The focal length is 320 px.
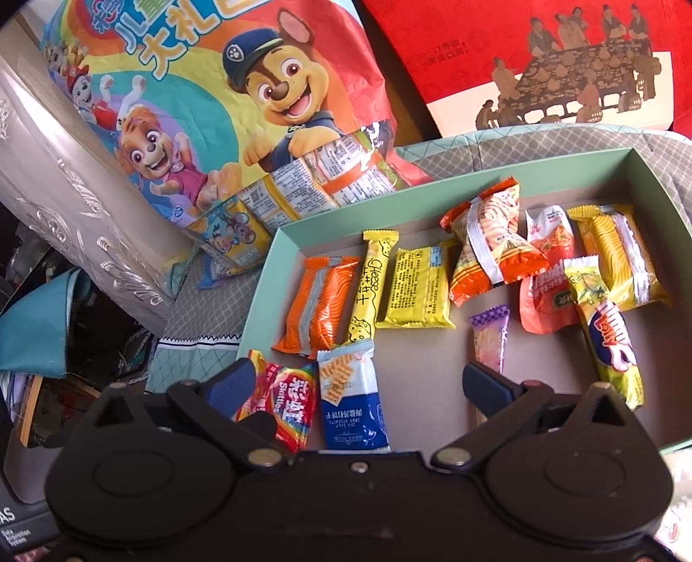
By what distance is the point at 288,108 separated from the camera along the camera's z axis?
0.29 metres

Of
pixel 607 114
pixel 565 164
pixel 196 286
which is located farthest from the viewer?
pixel 196 286

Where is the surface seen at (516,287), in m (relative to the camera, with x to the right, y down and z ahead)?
(0.129, 0.001, 0.241)

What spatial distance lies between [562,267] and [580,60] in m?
0.26

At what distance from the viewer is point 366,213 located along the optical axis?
0.32 meters

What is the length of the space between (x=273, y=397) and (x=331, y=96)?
0.28 meters

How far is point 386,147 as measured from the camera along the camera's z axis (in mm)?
309

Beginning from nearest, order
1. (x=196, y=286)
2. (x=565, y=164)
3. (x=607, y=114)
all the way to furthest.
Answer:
1. (x=565, y=164)
2. (x=607, y=114)
3. (x=196, y=286)

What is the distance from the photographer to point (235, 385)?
0.353ft

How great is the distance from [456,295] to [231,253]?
0.967 feet

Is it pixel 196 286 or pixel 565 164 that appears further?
pixel 196 286

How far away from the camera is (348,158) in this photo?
1.014 feet

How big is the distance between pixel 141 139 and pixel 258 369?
0.31 metres

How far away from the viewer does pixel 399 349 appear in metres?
0.27

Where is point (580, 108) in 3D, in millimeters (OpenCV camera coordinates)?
(271, -216, 278)

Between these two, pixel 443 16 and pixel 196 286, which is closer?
pixel 443 16

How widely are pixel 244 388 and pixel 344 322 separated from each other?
0.19 metres

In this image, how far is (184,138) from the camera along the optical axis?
0.32 meters

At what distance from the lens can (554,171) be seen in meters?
0.23

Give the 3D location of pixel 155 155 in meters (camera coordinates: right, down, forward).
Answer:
(-0.251, -0.161, 0.320)

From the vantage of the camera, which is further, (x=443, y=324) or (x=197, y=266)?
(x=197, y=266)

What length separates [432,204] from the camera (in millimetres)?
294

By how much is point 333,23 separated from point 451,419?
35.6cm
